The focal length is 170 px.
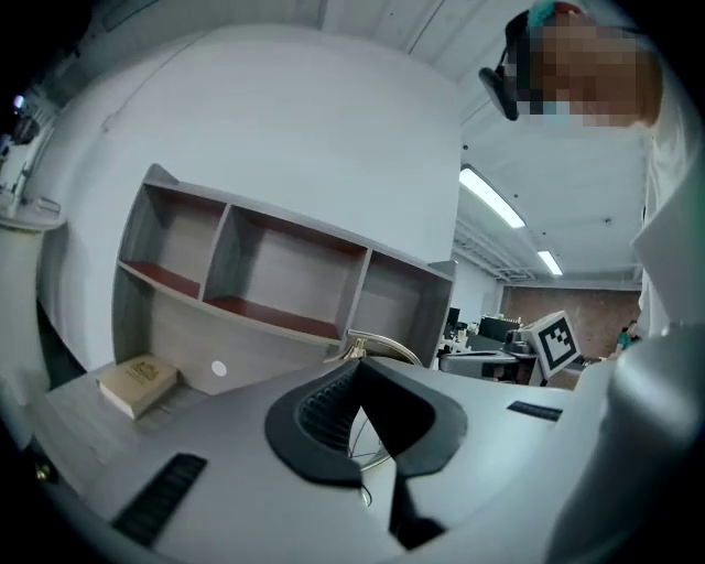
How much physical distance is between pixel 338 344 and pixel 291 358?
205 mm

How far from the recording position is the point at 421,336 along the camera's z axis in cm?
48.8

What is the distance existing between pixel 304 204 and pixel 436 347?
56.0 cm

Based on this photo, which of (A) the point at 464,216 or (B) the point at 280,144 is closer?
(B) the point at 280,144

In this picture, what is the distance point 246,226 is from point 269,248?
8.7 cm

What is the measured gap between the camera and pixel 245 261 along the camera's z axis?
1.364ft

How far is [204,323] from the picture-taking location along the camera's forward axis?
0.38 metres

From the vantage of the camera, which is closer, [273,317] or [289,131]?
[273,317]

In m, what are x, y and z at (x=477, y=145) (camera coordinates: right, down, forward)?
(1.378, -1.507, 1.300)

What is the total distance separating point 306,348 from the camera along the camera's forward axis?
459 mm

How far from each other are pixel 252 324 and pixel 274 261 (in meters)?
0.20

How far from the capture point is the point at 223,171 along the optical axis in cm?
38.8

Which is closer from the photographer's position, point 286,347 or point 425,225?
point 286,347

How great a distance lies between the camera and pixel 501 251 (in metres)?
3.18

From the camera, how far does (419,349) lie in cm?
47.6

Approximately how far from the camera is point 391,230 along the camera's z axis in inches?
21.02

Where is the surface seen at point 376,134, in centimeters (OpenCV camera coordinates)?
(8.4, -56.5, 52.2)

